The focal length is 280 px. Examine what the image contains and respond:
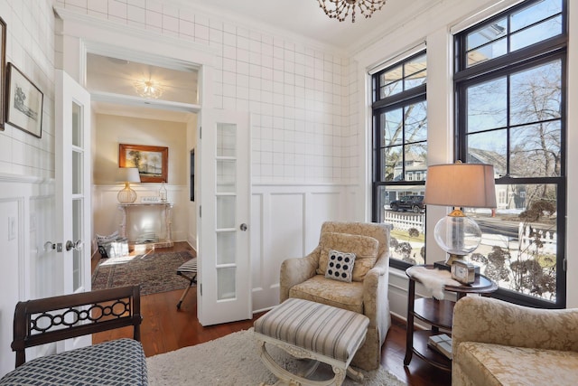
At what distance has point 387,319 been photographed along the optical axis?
7.89ft

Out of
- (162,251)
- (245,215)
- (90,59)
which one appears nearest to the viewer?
(245,215)

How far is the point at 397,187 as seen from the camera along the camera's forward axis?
2.95 m

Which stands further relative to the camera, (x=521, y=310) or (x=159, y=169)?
(x=159, y=169)

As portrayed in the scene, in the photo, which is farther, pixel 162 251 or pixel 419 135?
pixel 162 251

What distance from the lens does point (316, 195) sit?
326 cm

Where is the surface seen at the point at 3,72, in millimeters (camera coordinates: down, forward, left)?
(-567, 1319, 1350)

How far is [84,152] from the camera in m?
2.07

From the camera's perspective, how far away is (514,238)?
204cm

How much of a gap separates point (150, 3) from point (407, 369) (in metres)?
3.52

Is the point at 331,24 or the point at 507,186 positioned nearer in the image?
the point at 507,186

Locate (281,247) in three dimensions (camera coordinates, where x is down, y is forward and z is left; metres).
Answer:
(0.59, 3.03, 0.08)

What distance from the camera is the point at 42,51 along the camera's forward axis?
6.11ft

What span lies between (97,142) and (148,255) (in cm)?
249

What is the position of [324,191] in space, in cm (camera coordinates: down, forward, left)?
(-2, 331, -42)

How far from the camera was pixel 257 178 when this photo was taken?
2889 mm

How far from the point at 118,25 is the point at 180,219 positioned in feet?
14.7

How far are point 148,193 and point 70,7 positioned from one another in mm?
4186

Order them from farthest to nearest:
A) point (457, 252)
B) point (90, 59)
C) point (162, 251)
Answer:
point (162, 251), point (90, 59), point (457, 252)

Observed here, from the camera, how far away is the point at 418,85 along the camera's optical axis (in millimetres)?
2707

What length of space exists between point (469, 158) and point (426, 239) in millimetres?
778

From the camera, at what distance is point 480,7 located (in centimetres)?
212

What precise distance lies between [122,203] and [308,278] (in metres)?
4.61
